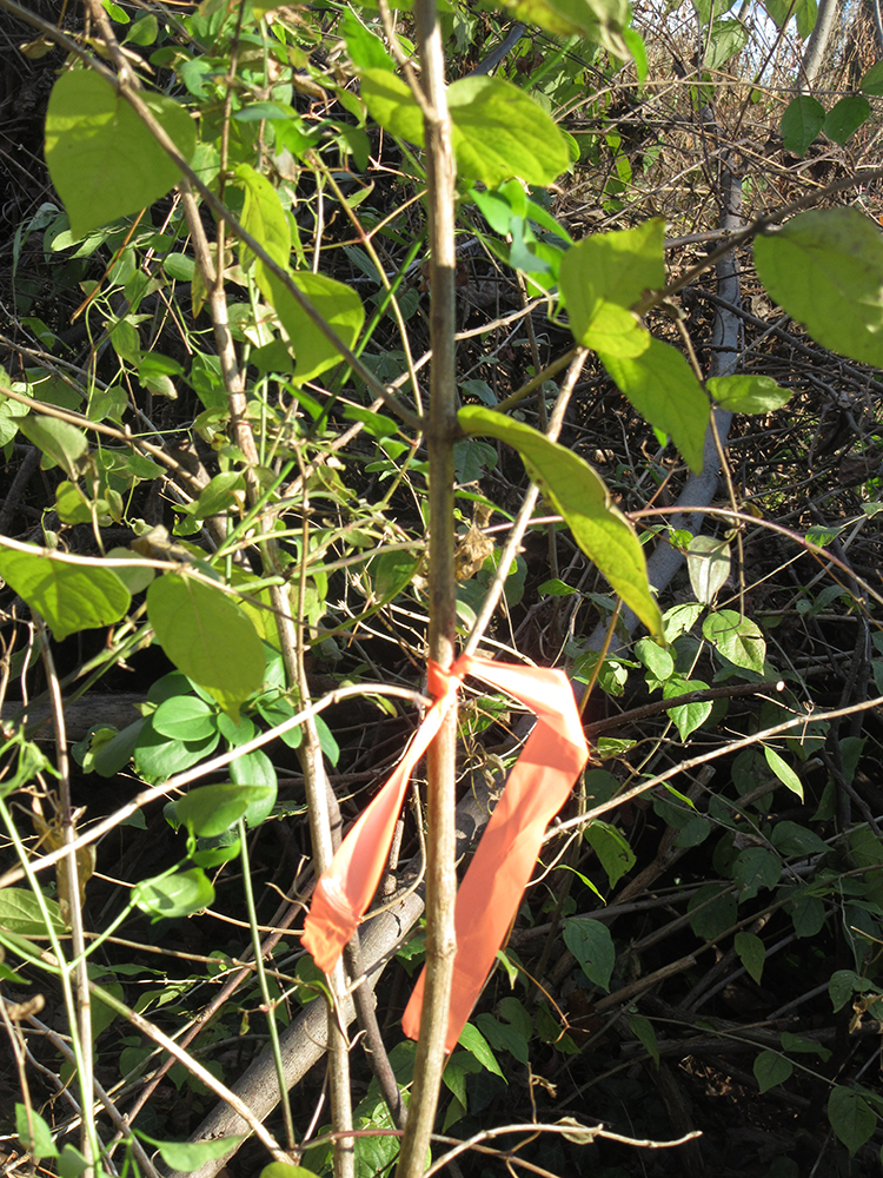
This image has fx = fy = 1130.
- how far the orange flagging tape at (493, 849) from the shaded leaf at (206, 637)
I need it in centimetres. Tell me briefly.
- Somewhere around 17.8 centimeters.
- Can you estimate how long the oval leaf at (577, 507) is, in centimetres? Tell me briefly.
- Somewhere around 9.7 centimeters.
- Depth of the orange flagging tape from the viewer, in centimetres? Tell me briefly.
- The camera is 54.9 centimeters from the orange flagging tape.
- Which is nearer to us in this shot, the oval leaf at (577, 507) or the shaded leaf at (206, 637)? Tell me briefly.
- Going with the oval leaf.
